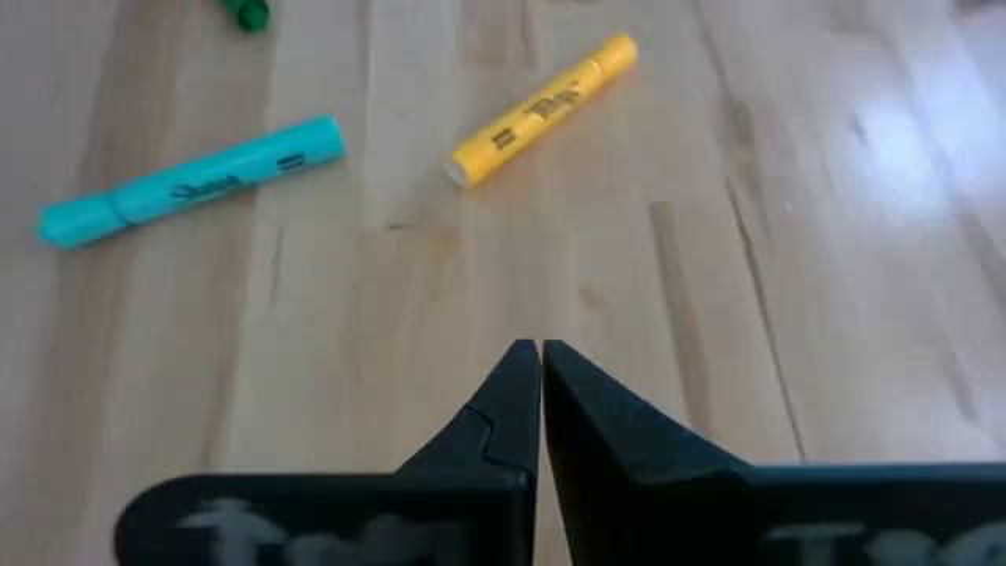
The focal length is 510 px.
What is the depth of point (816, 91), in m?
0.28
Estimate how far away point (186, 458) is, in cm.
18.6
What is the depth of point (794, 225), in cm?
24.8
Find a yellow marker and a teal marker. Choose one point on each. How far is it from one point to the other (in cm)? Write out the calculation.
Yellow marker: at (508, 134), depth ≈ 23.3 cm
Teal marker: at (299, 148), depth ≈ 22.2 cm
Gap in the image plane ≈ 9.1 cm
Depth gap = 23.3 - 22.2 = 1.1 cm
Distance = sqrt(gap in the image plane^2 + depth gap^2) = sqrt(9.1^2 + 1.1^2) = 9.2 cm
